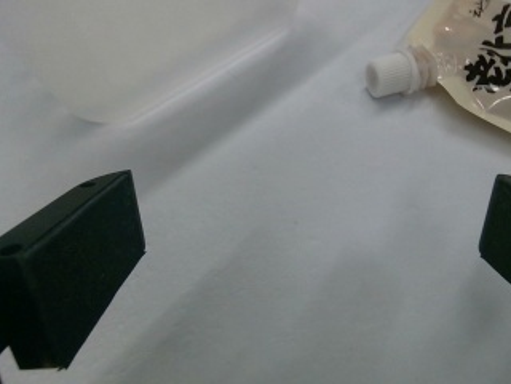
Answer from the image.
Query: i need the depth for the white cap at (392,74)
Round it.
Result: 15 centimetres
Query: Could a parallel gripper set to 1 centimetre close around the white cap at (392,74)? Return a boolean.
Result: false
